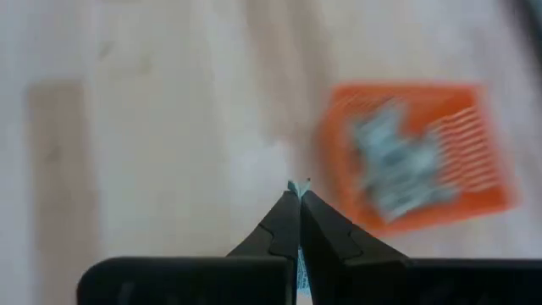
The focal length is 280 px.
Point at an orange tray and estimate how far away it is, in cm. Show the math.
Position in the image: (443, 106)
Opposite edges: (327, 168), (490, 134)
Apparent span = sqrt((490 - 327)^2 + (168 - 134)^2) = 167 px
Real span ≈ 14.9 cm
Depth = focal length * real span / apparent span = 280 * 14.9 / 167 = 25.0 cm
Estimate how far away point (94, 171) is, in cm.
19.8
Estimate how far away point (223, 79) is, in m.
0.242
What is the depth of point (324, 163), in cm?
24.9
